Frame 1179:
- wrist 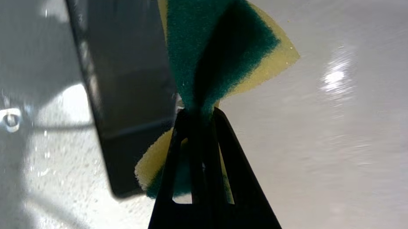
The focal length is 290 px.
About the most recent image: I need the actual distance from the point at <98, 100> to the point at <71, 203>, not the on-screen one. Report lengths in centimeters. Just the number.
12.8
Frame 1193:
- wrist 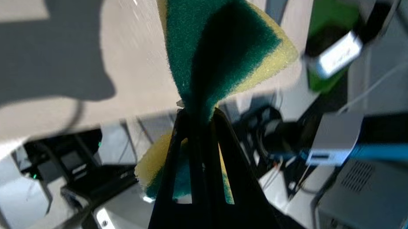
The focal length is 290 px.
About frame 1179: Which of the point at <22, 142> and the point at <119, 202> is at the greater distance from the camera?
point at <119, 202>
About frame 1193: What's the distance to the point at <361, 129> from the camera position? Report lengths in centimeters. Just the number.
52.9
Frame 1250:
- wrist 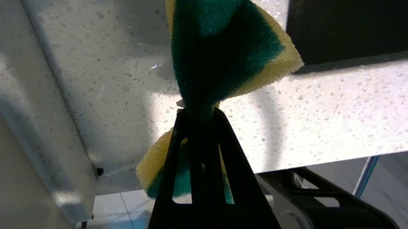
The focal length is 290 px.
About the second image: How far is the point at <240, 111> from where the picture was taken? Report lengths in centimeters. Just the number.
66.8
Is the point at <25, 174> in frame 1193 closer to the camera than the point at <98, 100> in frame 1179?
nope
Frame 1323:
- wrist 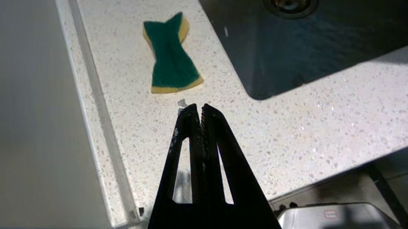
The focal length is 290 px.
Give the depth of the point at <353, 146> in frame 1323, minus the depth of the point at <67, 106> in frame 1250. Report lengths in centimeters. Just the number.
9.7
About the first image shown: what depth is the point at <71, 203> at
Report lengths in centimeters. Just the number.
32.2
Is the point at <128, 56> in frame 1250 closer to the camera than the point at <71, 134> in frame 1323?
yep
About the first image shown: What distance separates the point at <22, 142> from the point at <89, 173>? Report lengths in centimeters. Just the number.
8.1
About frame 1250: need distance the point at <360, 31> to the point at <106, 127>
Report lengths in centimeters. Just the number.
20.9
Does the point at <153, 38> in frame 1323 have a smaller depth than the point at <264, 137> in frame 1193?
yep
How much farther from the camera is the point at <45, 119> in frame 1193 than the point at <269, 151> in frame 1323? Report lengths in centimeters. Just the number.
7.0
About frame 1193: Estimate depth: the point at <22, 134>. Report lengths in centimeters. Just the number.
35.8
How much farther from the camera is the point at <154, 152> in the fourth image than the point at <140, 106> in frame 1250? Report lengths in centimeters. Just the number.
10.0
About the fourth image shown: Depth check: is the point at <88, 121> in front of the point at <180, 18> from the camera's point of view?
yep
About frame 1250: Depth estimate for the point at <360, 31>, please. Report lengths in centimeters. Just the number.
23.2
